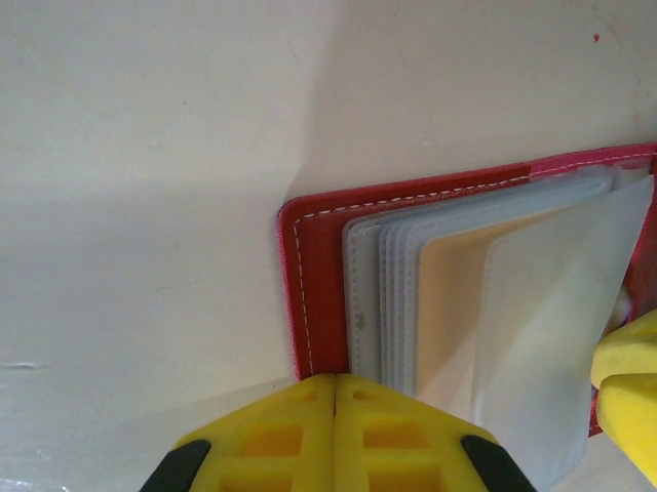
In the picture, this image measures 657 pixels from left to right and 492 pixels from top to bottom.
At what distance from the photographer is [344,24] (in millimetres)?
68

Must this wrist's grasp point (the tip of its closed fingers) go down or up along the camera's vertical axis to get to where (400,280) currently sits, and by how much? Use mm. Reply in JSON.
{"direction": "up", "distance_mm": 28}

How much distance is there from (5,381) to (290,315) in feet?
0.165

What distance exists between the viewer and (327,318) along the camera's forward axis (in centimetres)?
8.4

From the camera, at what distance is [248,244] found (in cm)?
7.6

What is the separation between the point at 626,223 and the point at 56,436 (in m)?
0.139

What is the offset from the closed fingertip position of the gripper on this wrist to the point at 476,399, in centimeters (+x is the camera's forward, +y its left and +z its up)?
(0.7, -3.6, -0.4)

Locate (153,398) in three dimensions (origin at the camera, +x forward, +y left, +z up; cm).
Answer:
(8.0, 3.5, -3.0)

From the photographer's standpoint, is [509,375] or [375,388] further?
[509,375]

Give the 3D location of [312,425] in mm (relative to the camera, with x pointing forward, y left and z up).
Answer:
(69, 3, -31)

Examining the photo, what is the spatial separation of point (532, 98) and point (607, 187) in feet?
0.108

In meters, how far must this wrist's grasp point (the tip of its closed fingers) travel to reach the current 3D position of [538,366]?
0.056

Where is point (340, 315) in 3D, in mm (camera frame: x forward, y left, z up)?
(84, -2, -15)

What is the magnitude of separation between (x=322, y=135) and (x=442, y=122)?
0.026m

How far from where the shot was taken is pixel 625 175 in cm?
10.5

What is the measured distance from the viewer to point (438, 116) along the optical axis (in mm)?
81

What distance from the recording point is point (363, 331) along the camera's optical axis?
0.281ft

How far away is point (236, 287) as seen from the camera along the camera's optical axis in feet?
0.255

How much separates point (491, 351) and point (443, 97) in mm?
59

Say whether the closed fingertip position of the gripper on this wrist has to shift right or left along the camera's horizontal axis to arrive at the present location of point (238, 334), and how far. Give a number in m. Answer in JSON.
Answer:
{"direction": "left", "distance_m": 0.020}

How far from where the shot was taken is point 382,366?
0.090m

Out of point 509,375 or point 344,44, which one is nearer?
point 344,44

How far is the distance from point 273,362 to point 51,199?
0.052m

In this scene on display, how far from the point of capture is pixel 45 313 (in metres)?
0.067

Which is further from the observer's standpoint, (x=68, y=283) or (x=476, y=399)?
(x=476, y=399)
